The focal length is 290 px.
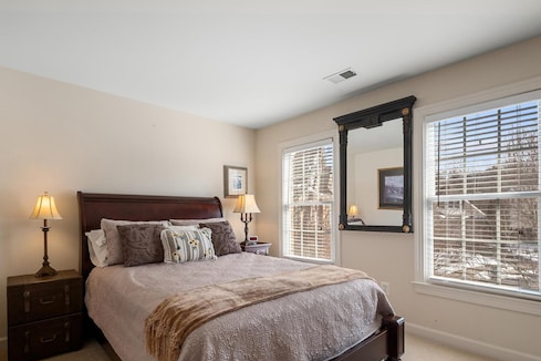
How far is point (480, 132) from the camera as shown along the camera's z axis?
2740 mm

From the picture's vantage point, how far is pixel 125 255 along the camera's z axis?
2.57 metres

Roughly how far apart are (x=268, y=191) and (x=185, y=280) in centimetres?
270

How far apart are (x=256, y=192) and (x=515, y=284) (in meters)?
3.31

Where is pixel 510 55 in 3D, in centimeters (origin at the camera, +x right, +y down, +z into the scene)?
(197, -101, 261)

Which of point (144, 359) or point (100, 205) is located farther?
point (100, 205)

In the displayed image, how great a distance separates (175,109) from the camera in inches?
153

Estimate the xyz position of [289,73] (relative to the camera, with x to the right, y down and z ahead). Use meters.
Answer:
(0.18, -1.05, 3.03)

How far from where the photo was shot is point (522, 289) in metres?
2.43

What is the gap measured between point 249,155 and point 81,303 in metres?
3.08

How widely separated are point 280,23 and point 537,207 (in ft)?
8.07

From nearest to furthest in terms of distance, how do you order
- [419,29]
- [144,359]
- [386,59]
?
1. [144,359]
2. [419,29]
3. [386,59]

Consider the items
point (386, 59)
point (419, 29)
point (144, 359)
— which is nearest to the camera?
point (144, 359)

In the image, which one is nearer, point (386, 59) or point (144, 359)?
point (144, 359)

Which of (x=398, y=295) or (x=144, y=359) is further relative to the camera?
(x=398, y=295)

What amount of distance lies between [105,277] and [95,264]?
1.73ft

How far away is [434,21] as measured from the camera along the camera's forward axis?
228 centimetres

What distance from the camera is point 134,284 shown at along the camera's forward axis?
1.97 meters

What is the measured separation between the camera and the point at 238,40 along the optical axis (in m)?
2.43

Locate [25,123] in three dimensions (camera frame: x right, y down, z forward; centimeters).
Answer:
(-235, -54, 274)

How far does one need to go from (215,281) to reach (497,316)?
2.38m

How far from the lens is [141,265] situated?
8.36ft

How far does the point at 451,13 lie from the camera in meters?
2.20
